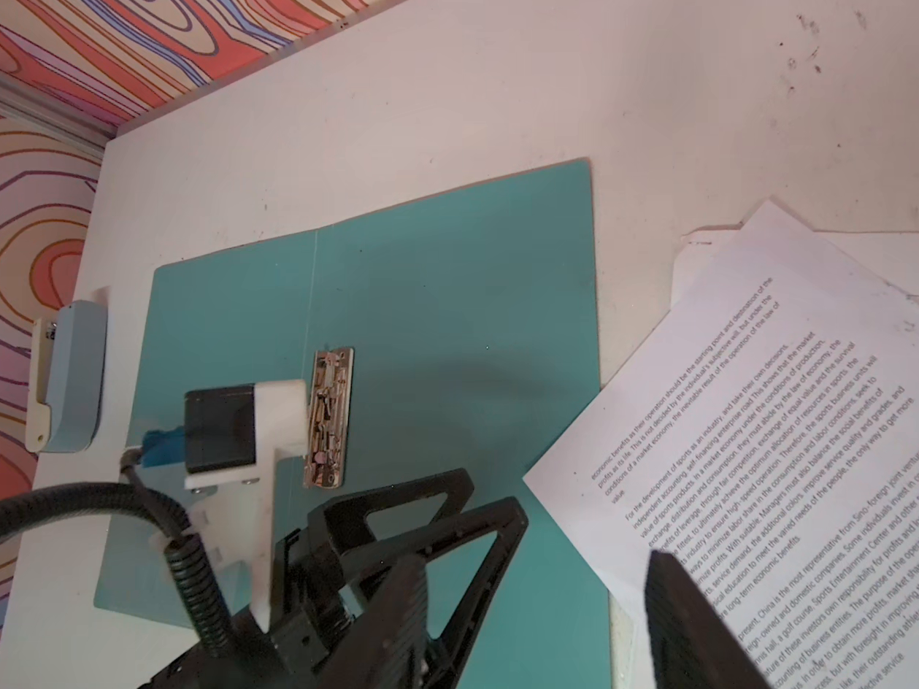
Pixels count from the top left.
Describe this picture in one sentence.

A black robot gripper is held over a pale tabletop with an open folder, some printed pages and a small stapler-like object on it.

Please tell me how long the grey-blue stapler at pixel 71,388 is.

14.7 cm

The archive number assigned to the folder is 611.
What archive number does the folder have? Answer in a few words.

Archive number 611

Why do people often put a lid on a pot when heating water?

A lid traps heat, so the water boils sooner.

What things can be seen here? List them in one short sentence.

There is a folder with a metal clip, printed sheets of paper, a stapler-like object, a black gripper and a wavy-patterned surface.

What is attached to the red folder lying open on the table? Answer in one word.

Teal

